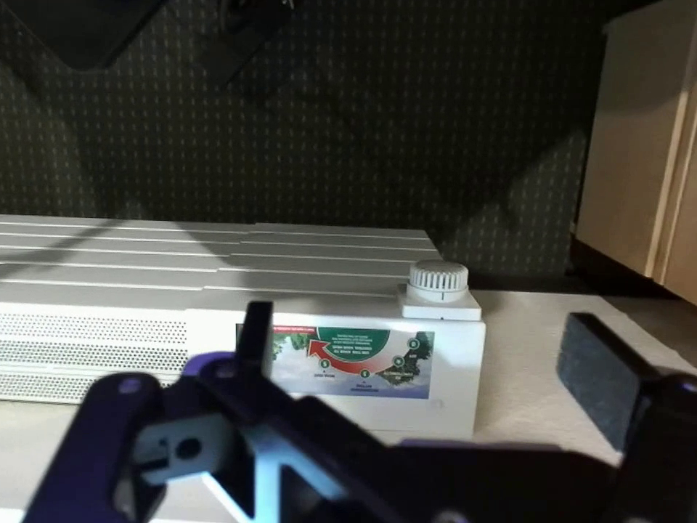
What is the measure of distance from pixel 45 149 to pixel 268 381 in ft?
3.580

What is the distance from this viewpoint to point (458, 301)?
1.781ft

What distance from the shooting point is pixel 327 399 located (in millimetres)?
559

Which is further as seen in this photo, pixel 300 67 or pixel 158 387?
pixel 300 67

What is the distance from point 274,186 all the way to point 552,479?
956mm

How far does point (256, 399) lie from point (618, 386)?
89mm

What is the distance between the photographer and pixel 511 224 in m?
1.027

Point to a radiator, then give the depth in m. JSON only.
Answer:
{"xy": [42, 348], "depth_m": 0.559}

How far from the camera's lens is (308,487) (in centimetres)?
9.1

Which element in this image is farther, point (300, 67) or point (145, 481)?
point (300, 67)

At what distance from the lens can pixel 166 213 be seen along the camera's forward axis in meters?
1.034

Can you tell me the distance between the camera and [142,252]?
76.2 cm

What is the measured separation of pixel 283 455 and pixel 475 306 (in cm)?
46.8

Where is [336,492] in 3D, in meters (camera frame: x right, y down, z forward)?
(-0.002, 0.034, 0.079)

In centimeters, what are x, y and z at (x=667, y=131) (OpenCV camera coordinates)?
(43.4, -17.8, 74.6)

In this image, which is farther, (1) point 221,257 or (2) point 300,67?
(2) point 300,67

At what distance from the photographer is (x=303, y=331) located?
54.2 centimetres

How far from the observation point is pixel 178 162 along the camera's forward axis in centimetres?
100.6
